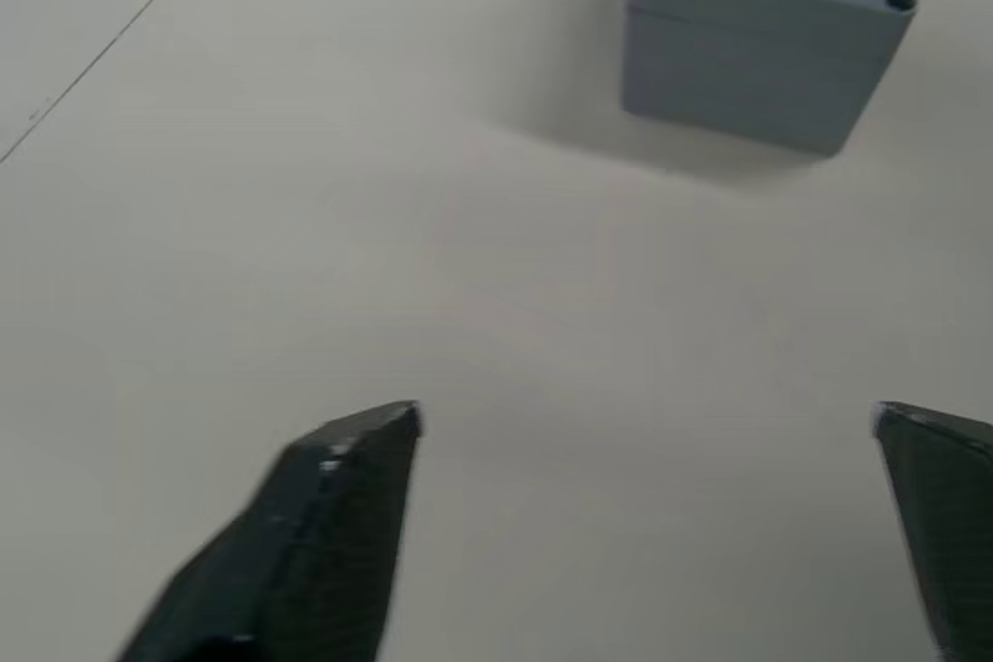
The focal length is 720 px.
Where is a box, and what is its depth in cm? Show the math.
Location: (762, 37)
Edges: (624, 46), (898, 46)
Apparent size = 898 - 624 = 274 px
Real size ≈ 7.7 cm
Distance = focal length × real size / apparent size = 720 × 7.7 / 274 = 20.2 cm
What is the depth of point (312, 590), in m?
0.064
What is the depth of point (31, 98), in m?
0.258
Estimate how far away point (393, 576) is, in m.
0.086
